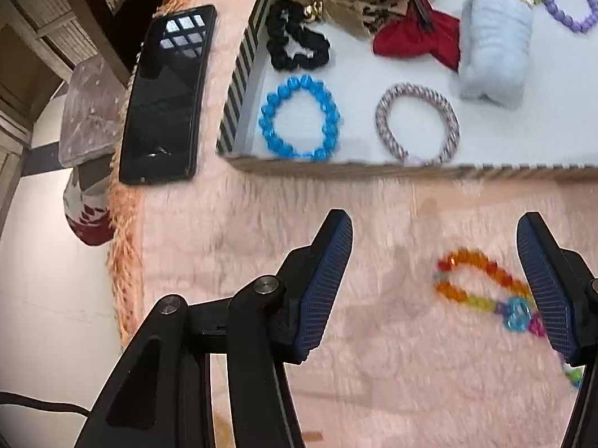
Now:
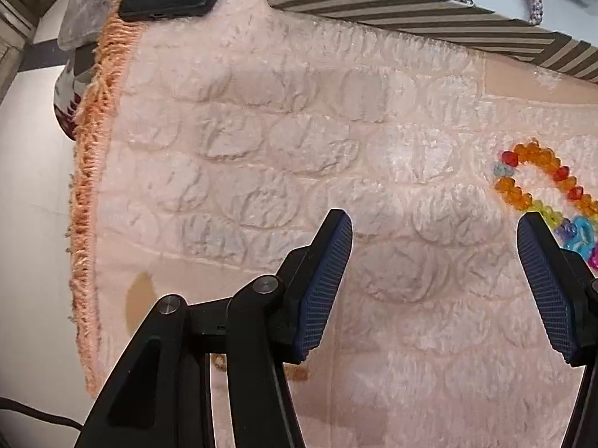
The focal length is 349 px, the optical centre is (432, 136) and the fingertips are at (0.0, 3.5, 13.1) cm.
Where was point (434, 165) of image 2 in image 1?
[385, 281]
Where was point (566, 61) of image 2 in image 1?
[483, 174]
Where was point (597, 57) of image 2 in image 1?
[506, 170]
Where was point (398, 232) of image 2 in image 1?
[367, 332]
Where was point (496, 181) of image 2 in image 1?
[436, 285]
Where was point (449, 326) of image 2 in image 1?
[418, 391]
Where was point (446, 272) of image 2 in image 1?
[409, 355]
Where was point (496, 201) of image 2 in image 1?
[439, 299]
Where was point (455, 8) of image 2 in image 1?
[379, 165]
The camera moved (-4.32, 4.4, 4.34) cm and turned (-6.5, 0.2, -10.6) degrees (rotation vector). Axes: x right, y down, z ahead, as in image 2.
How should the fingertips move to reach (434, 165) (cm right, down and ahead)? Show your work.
Same point in image 1: (385, 281)
Lens distortion: too large to triangulate
Depth ≈ 16.0 cm
Right of the camera = (x − centre x) × depth / focal length = (434 − 432) × 16.0 / 349 = 0.1 cm
Down from the camera = (y − centre y) × depth / focal length = (165 − 136) × 16.0 / 349 = 1.3 cm
From the fingertips = (right, down, depth) − fingertips = (0.1, 1.3, 16.0) − (0.0, 3.5, 13.1) = (0.1, -2.2, 2.9) cm
Is that point where the fingertips would close? no
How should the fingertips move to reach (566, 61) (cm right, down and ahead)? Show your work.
Same point in image 1: (483, 174)
Lens distortion: too large to triangulate
Depth ≈ 16.9 cm
Right of the camera ≈ 6.9 cm
Down from the camera ≈ -3.9 cm
From the fingertips = (right, down, depth) − fingertips = (6.9, -3.9, 16.9) − (0.0, 3.5, 13.1) = (6.9, -7.4, 3.8) cm
Is that point where the fingertips would close? no
